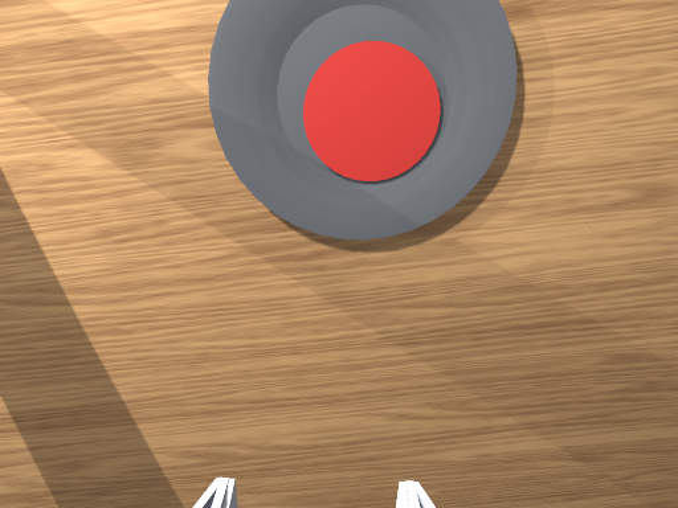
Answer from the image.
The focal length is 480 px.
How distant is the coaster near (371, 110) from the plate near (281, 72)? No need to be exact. approx. 0.06 meters
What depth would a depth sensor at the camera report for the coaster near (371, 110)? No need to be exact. approx. 0.30 meters
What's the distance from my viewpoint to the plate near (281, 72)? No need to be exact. approx. 0.30 meters
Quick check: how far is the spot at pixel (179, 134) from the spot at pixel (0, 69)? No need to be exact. approx. 0.11 meters
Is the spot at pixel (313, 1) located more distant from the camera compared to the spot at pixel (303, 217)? no
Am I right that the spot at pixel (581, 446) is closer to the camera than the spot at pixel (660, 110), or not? no
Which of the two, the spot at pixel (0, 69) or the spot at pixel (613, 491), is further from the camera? the spot at pixel (613, 491)
